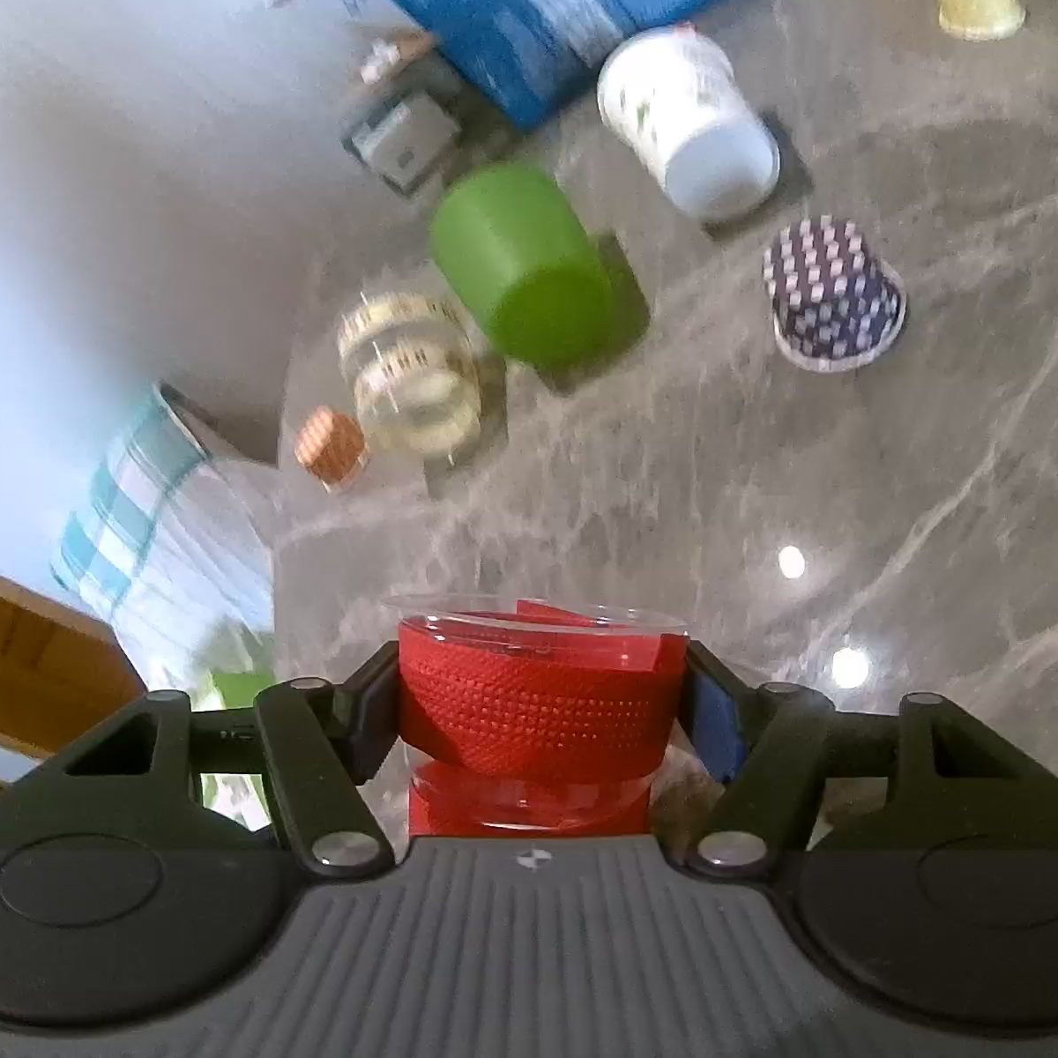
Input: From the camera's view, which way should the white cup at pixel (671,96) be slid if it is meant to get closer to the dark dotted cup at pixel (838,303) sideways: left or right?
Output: right
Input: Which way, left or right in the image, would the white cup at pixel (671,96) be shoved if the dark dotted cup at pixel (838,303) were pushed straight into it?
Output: left
